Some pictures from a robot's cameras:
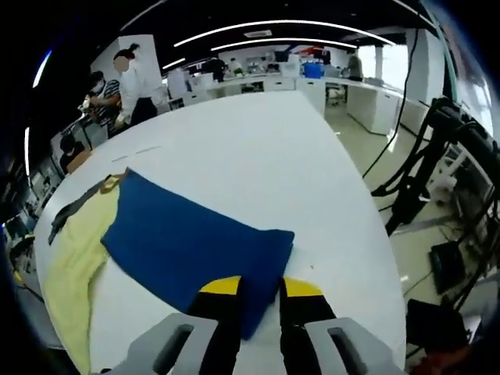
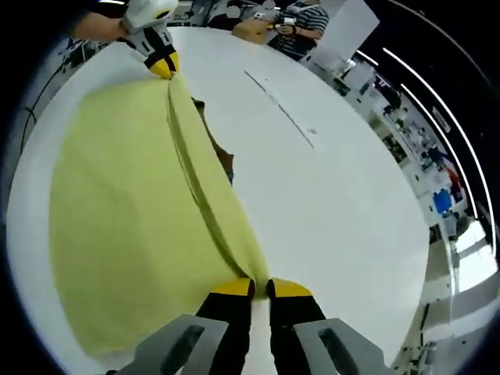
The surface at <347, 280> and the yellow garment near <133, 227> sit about 22.1 cm from each other.
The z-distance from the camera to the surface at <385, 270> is 19.5 cm.
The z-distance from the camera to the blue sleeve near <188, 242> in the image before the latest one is 16.8 cm.
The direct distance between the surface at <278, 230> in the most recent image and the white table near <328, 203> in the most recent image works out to 9.0 cm.
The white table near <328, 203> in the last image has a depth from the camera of 20.3 cm.
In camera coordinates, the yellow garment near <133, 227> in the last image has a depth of 9.7 cm.
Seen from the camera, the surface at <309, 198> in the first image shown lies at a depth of 19.7 cm.
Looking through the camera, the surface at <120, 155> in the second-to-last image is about 47.4 cm away.
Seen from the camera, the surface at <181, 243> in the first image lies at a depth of 16.8 cm.
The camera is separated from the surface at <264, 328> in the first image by 10.4 cm.
